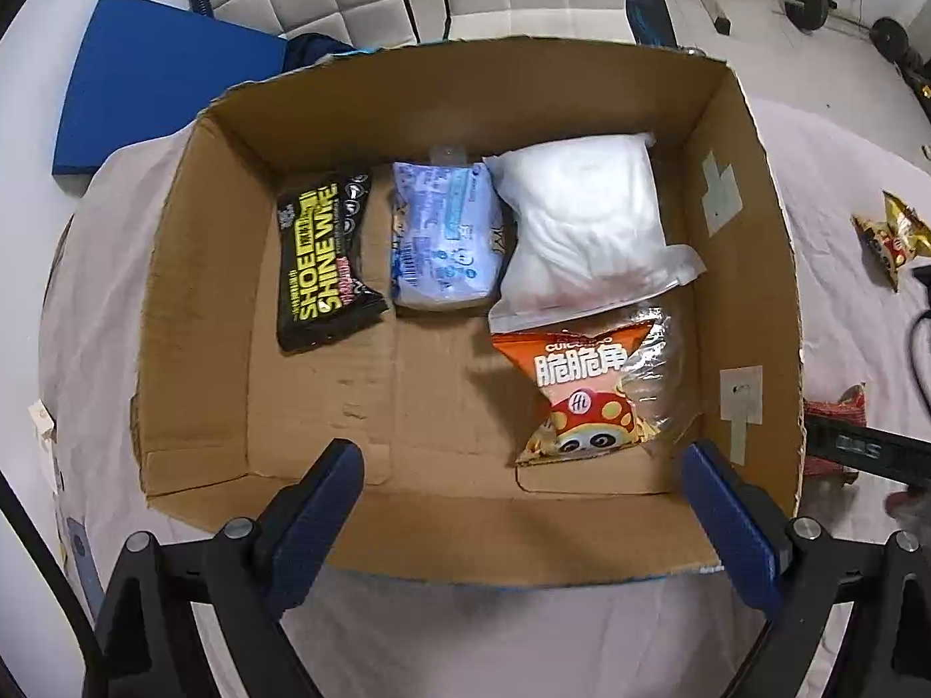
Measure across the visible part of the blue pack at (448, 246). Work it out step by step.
True size ≈ 8.8 cm
Edges: (448, 166), (448, 311)
Size in the image = 311 − 166 = 145 px
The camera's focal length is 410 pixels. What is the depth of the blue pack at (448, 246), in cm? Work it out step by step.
Depth = focal length × true size / size in the image = 410 × 8.8 / 145 = 24.9 cm
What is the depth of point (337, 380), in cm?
25.4
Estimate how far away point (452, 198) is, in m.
0.24
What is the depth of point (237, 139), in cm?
22.1
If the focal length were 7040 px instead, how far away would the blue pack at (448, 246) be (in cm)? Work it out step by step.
Depth = focal length × true size / size in the image = 7040 × 8.8 / 145 = 427.3 cm
